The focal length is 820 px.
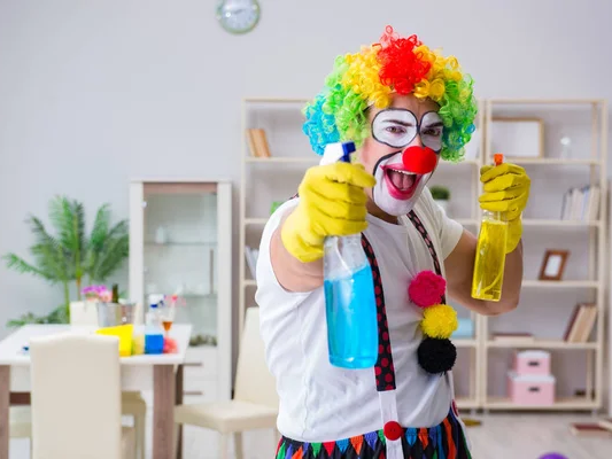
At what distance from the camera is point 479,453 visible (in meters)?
4.17

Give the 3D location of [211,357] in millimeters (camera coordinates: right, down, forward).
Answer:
(-576, 784, 5022)

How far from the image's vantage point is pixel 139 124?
529 centimetres

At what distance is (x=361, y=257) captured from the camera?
115 cm

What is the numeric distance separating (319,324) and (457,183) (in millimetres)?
4128

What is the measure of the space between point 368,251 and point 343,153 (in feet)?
0.81

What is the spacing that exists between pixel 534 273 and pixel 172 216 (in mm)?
2354

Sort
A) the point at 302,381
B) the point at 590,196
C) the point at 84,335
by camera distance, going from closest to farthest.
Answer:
1. the point at 302,381
2. the point at 84,335
3. the point at 590,196

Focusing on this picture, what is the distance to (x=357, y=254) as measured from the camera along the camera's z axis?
3.79 feet

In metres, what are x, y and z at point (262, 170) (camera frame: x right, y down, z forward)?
(-0.28, -0.39, 5.34)

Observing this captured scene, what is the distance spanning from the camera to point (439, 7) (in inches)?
208

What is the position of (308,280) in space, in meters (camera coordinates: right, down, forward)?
(0.00, 0.08, 1.22)

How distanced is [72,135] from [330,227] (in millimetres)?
4533

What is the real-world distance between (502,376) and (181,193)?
2406 millimetres

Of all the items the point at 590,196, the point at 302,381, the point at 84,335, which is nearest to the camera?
the point at 302,381

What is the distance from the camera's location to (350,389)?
1.32 m

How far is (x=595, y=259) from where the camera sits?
5307mm

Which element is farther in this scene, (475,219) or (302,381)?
(475,219)

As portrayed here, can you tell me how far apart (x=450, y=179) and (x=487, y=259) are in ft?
12.6

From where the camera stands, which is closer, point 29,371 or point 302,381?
point 302,381

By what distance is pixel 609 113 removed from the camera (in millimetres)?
5322

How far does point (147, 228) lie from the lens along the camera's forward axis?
4.99m
